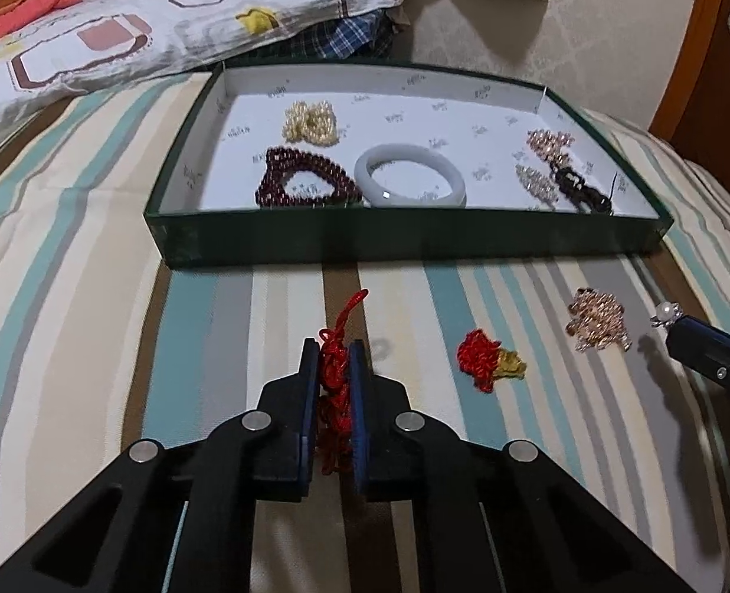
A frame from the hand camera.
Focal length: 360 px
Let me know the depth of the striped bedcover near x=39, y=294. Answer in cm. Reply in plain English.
I'd say 13.5 cm.
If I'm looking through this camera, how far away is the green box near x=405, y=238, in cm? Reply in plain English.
Roughly 16.5 cm from the viewpoint.
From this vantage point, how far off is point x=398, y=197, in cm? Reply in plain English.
About 19.5 cm from the camera.
